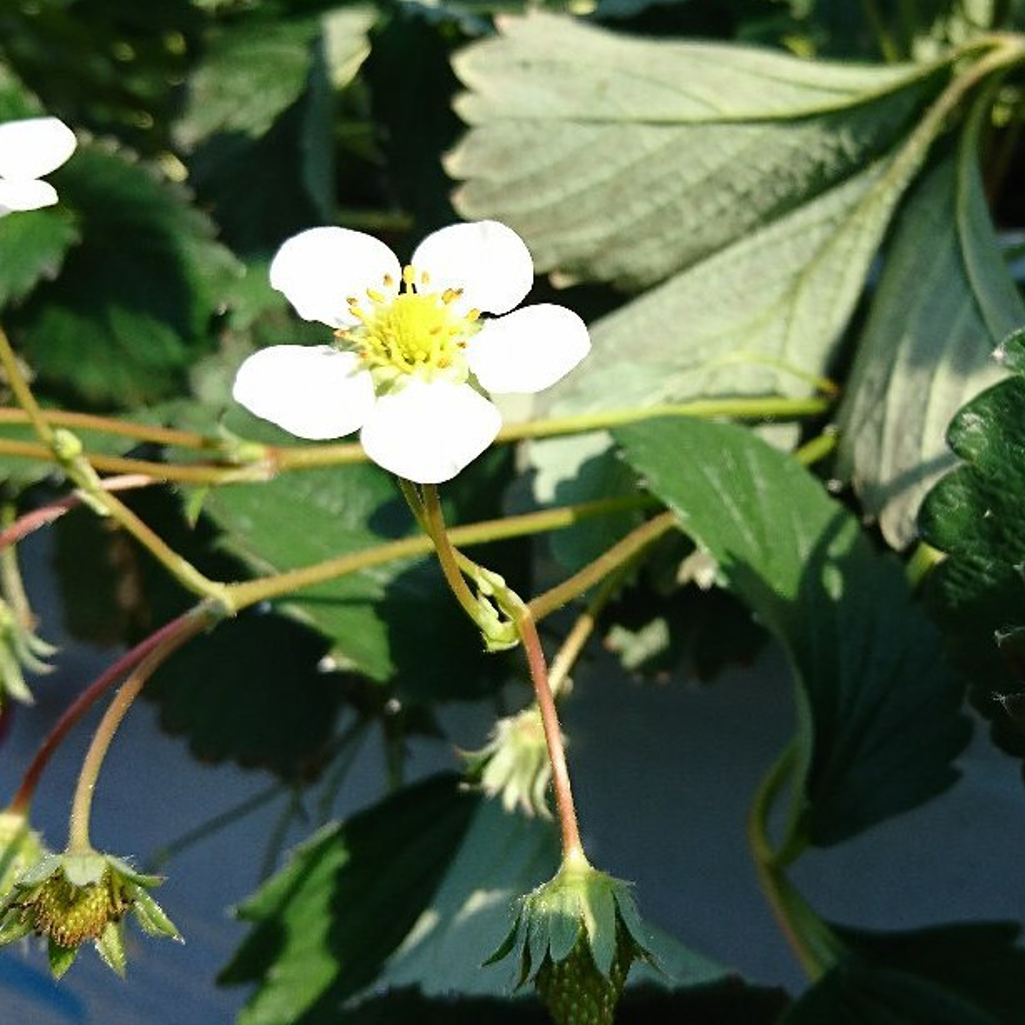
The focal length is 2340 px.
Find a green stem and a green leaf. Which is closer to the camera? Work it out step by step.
Green stem: at (124, 707), depth ≈ 20.7 cm
Green leaf: at (669, 145), depth ≈ 26.9 cm
Depths: 20.7 < 26.9
Answer: green stem
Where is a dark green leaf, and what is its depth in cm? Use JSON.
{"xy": [819, 619], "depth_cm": 23.3}
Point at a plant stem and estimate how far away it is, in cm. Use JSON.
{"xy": [552, 737], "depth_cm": 19.5}
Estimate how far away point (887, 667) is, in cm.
23.6
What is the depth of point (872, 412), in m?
0.249
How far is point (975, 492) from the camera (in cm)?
19.8
